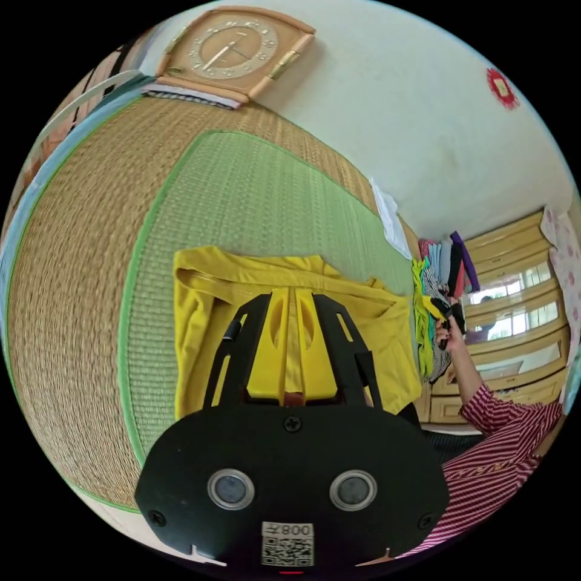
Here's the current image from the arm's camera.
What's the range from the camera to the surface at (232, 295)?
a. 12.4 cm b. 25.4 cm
b
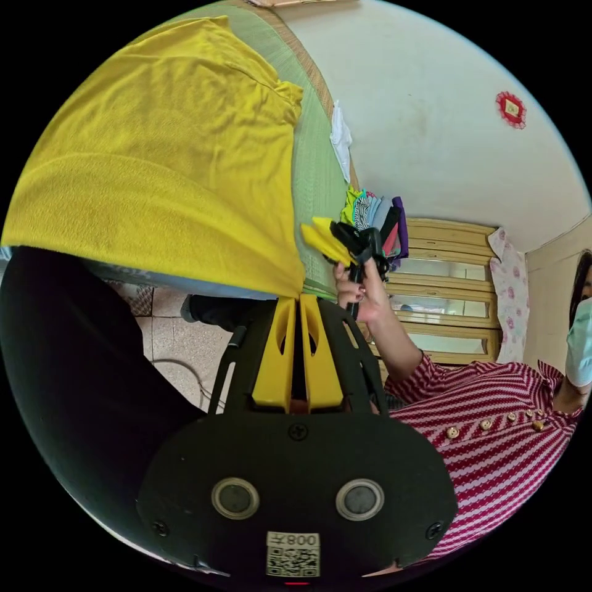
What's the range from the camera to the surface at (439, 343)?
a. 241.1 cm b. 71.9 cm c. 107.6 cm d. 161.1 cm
d
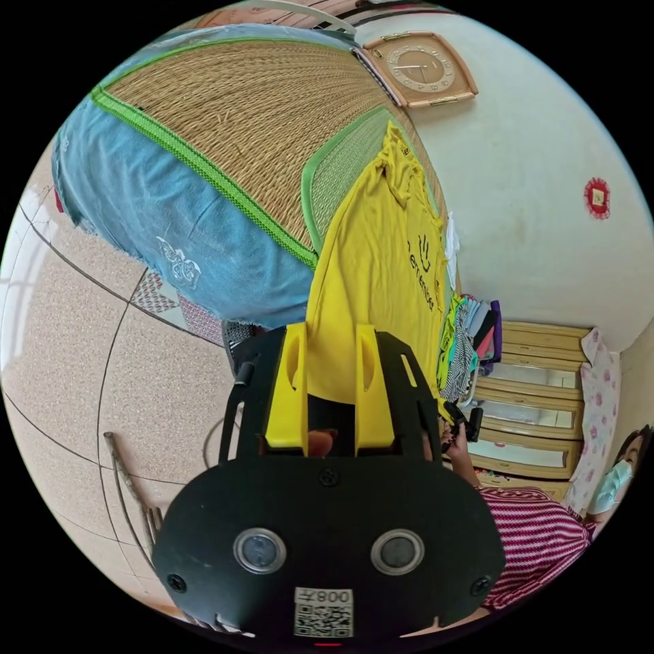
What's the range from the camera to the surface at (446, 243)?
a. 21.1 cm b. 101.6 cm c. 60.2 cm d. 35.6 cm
b
